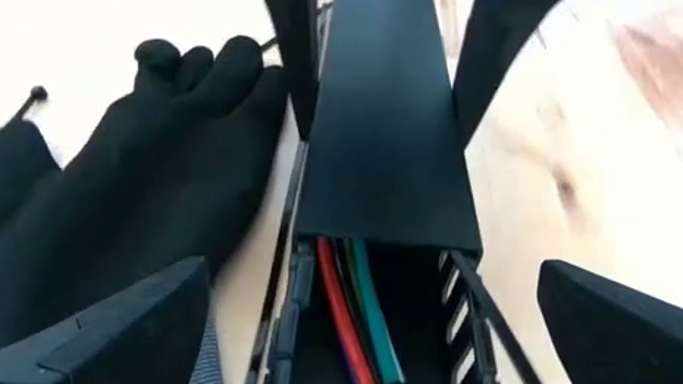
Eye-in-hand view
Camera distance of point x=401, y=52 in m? Roughly 0.186 m
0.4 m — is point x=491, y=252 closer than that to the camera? Yes
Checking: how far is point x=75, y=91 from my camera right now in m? Roughly 0.243 m
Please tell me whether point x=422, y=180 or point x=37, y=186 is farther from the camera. Point x=37, y=186
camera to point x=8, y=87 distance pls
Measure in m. Roughly 0.241 m
